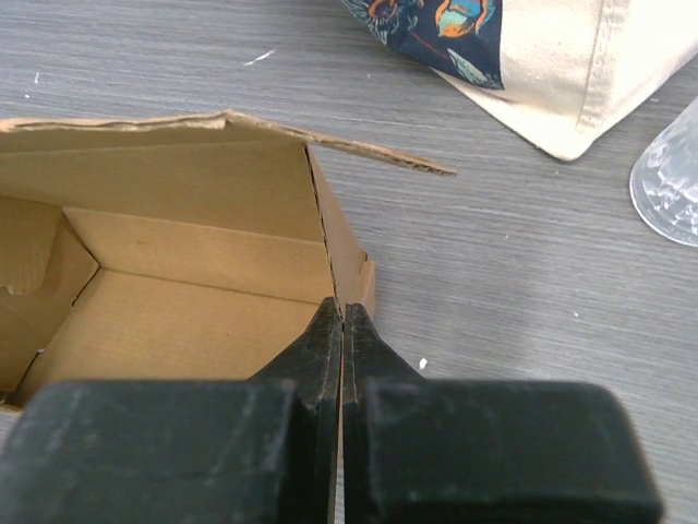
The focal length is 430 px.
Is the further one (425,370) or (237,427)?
(425,370)

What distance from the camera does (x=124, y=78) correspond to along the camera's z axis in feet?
1.049

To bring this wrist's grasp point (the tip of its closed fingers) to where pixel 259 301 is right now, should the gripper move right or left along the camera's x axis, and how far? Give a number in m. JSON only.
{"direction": "left", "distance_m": 0.047}

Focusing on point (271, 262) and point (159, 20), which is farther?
point (159, 20)

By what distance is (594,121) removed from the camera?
8.72 inches

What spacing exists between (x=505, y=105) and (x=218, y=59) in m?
0.205

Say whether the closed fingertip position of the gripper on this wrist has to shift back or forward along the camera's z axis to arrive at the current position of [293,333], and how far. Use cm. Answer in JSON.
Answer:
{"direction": "forward", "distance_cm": 7.6}

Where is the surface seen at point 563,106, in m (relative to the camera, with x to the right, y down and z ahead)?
(0.115, -0.084, 0.230)

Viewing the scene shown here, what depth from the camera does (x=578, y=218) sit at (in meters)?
0.231

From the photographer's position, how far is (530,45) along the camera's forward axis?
209 mm

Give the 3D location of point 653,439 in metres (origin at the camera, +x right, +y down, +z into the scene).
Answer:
(0.138, 0.081, 0.193)

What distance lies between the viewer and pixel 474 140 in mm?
257

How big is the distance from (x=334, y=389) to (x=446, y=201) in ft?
0.610

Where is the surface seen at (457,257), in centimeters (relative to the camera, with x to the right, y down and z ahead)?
(5.9, -0.2, 23.5)

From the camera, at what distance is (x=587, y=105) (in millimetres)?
219

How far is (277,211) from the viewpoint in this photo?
0.157 metres

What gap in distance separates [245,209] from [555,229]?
0.167 m

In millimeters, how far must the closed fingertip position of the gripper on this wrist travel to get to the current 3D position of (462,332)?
96

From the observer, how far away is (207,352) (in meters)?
0.226

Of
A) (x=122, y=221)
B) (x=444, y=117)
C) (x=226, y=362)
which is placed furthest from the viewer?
(x=444, y=117)

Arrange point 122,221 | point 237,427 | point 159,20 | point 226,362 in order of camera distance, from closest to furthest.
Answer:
1. point 237,427
2. point 122,221
3. point 226,362
4. point 159,20

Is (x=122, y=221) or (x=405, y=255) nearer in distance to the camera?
(x=122, y=221)

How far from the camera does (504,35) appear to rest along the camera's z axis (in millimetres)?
212

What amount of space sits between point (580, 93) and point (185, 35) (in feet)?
0.921

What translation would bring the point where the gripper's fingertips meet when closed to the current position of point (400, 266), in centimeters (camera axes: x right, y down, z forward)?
(3.1, -1.5, 8.9)

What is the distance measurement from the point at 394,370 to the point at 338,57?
26.4 centimetres
